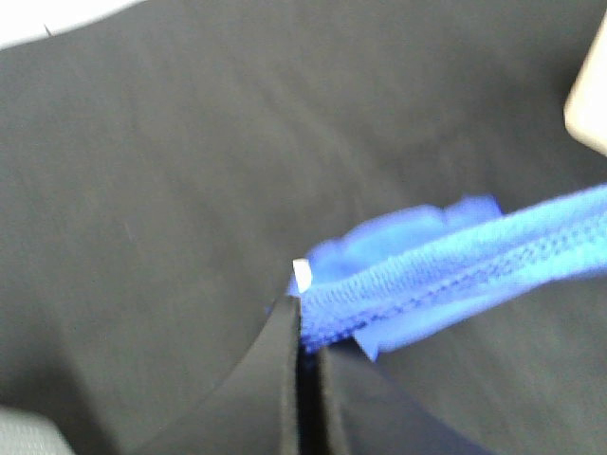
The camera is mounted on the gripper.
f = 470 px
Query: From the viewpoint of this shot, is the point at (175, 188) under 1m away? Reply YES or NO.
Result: YES
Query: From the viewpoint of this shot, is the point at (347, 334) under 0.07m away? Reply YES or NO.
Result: NO
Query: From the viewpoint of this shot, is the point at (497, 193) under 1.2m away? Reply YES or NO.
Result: YES
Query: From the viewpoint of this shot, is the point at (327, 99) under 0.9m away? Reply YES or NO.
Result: YES
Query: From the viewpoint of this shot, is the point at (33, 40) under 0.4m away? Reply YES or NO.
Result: NO
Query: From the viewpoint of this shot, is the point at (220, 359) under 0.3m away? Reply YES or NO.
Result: NO
